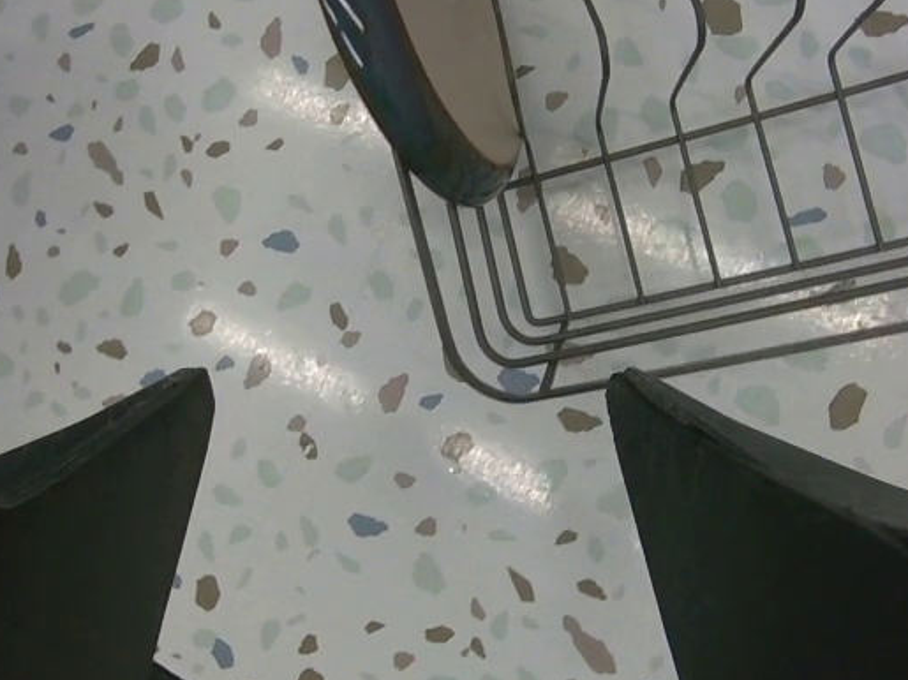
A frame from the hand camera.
1. How far forward is the dish rack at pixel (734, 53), measured from the fingertips along where the gripper points? Give it in meters.
0.191
2. Sideways distance, fingertips to the dish rack? Give it in meters.
right 0.140
